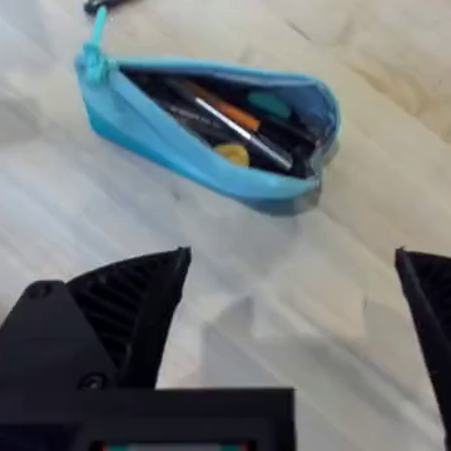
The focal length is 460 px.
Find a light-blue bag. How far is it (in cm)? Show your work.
Position in the image: (128, 118)
Edges: (75, 71), (325, 154)
Apparent size = √((325 − 75)² + (154 − 71)²) = 263 px
True size ≈ 22.6 cm
Depth = focal length × true size ÷ apparent size = 460 × 22.6 ÷ 263 = 39.5 cm
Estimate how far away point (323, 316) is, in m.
0.421
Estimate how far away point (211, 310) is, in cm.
41.5
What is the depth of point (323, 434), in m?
0.402
